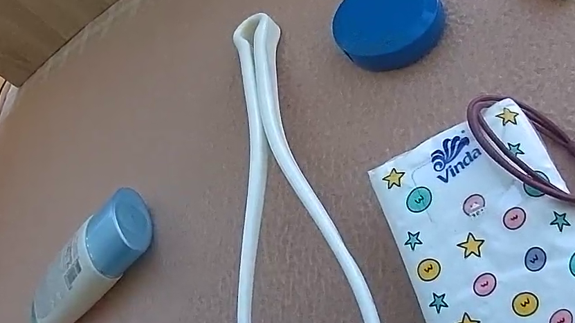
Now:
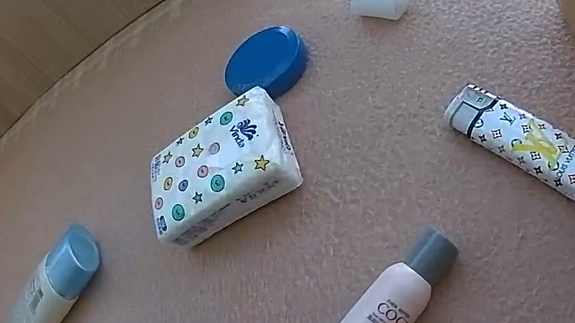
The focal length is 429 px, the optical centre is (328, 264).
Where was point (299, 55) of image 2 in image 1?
[437, 19]
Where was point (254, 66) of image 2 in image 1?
[375, 24]
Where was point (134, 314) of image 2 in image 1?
[192, 314]
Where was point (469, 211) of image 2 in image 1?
out of view
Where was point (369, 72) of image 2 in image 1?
[529, 61]
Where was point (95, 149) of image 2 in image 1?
[152, 94]
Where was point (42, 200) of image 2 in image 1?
[86, 145]
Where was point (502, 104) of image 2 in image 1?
out of view
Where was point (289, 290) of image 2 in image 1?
out of view
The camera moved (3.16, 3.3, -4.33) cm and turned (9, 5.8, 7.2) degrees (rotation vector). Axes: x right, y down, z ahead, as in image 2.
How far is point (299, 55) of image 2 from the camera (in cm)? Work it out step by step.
In image 1: (437, 19)
Lens distortion: too large to triangulate
Depth by eye ≈ 20.4 cm
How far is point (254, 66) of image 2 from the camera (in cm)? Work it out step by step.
In image 1: (375, 24)
Lens distortion: too large to triangulate
Depth by eye ≈ 21.2 cm
